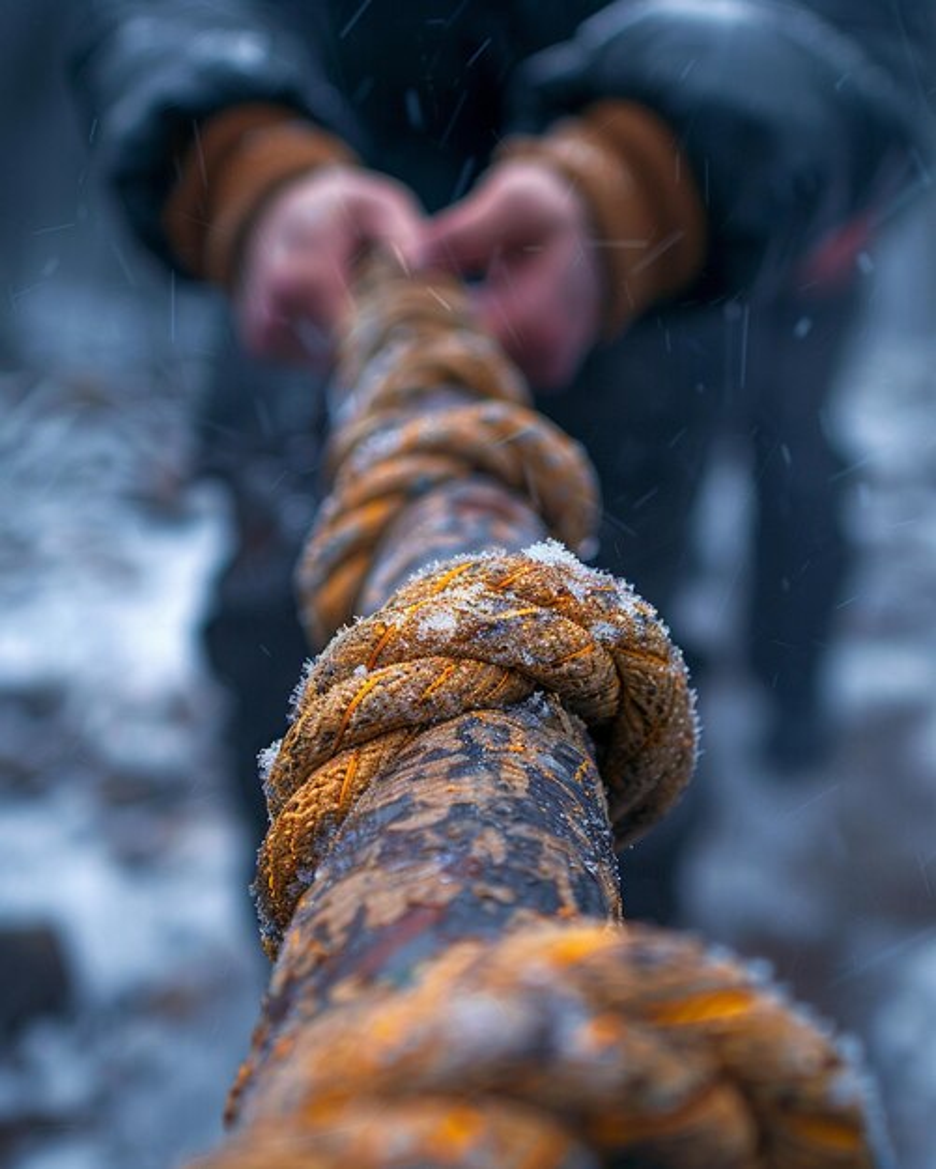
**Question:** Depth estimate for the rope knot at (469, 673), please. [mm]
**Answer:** About 398 mm.

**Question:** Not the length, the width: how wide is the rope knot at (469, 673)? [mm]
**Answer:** About 100 mm across.

